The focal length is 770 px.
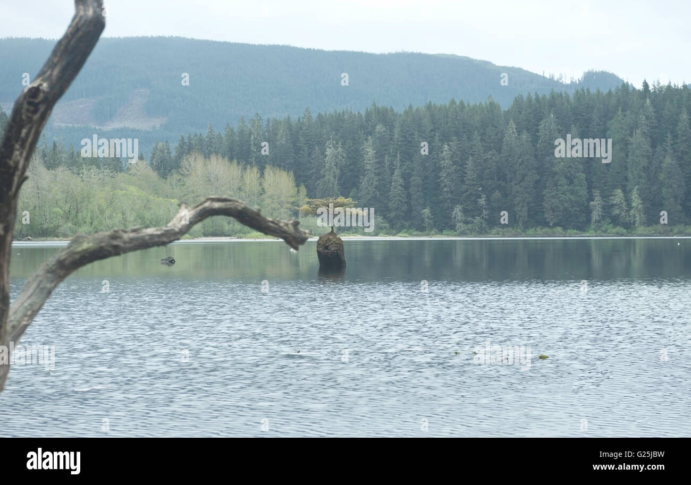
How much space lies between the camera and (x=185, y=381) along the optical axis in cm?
2561

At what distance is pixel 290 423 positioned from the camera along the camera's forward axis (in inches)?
794

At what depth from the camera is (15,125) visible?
8.02 meters

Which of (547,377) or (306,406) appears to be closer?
(306,406)

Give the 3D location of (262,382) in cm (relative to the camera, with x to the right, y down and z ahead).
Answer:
(-275, 461, 2552)

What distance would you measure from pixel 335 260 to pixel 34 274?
65.6m

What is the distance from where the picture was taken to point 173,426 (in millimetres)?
19953

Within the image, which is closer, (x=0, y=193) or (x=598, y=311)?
(x=0, y=193)

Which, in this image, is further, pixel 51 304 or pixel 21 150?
pixel 51 304

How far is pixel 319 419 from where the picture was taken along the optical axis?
67.5ft

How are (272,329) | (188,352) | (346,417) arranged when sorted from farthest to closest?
1. (272,329)
2. (188,352)
3. (346,417)

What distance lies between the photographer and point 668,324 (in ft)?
128

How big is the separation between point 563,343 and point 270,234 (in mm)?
26162

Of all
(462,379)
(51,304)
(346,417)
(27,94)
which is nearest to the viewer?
(27,94)

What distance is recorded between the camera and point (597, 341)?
33.9 metres

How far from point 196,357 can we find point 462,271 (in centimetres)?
4819

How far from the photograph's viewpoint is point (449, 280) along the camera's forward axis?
2589 inches

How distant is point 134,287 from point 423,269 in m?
30.3

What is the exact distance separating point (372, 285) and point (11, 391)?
39.0 m

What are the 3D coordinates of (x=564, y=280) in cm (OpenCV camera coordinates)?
(1822, 319, 6438)

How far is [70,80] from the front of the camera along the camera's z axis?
855 centimetres

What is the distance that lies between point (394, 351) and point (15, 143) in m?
24.7

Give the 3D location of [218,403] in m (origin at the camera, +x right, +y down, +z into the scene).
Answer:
(-3.67, 4.67, 22.41)
